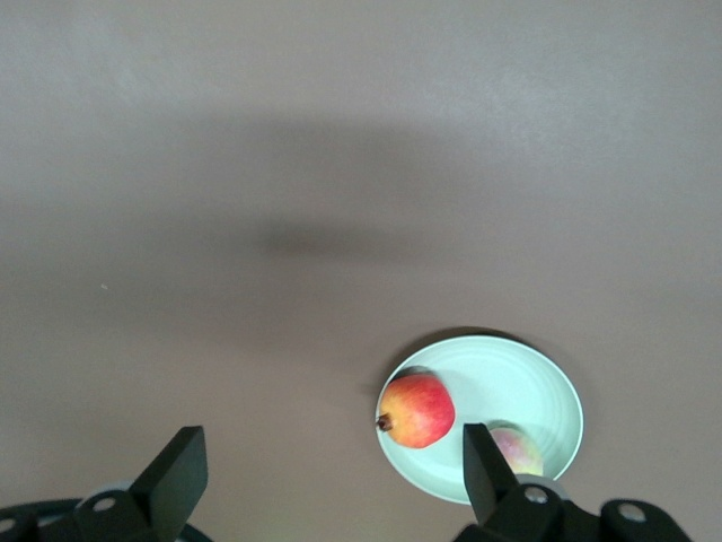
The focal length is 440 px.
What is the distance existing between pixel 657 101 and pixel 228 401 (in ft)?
1.865

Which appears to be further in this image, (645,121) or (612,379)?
(612,379)

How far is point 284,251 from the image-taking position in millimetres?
486

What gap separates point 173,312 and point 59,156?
0.716ft

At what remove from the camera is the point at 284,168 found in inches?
18.02

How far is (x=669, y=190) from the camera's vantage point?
405 mm

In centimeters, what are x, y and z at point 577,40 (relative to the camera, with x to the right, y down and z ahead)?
(18.8, -20.5, 38.1)

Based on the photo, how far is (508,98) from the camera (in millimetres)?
404

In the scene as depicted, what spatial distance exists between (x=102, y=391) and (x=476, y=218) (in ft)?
1.771

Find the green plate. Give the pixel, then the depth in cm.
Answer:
(496, 385), 48.8 cm

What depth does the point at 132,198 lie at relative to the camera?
19.51 inches

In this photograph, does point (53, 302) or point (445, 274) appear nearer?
point (445, 274)

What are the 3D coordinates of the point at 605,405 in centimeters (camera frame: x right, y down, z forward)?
(26.8, 14.8, 48.1)

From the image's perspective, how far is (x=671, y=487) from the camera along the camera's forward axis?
1.633ft

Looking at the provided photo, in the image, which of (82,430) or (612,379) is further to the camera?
(82,430)

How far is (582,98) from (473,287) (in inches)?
8.07

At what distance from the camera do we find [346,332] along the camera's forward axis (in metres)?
0.505

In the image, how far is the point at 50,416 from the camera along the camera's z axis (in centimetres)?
62.0
